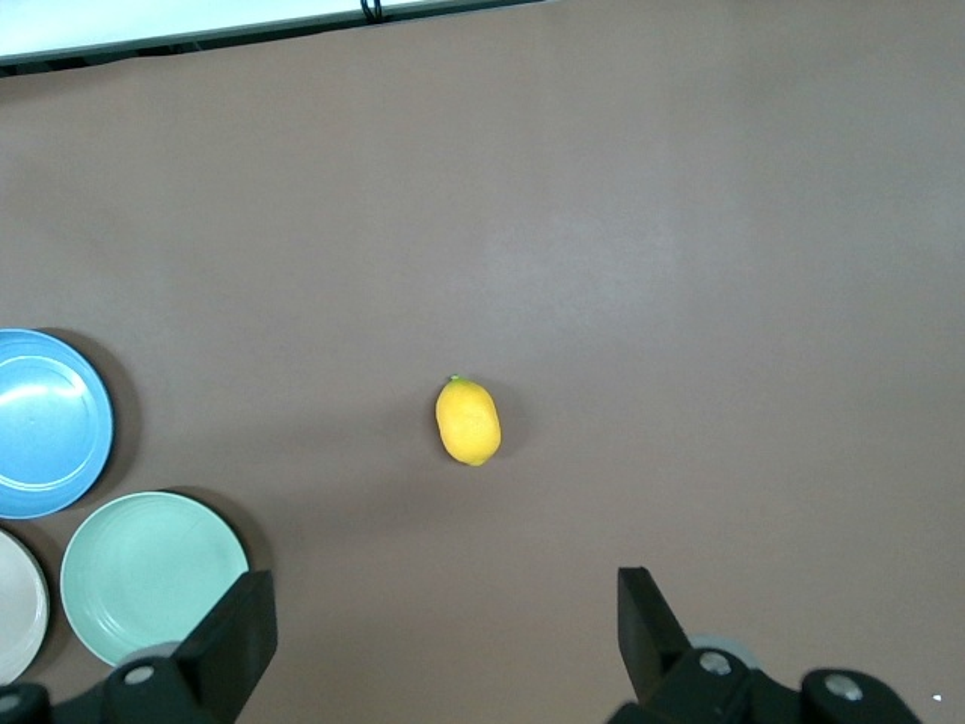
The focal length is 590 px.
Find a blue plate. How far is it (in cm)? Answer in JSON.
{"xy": [55, 403], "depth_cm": 61.2}
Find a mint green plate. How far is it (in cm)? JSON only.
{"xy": [153, 558], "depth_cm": 62.3}
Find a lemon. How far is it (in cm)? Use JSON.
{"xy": [468, 418], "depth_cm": 57.2}
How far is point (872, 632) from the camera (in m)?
0.637
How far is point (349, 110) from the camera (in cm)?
60.4
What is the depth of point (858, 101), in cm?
60.2
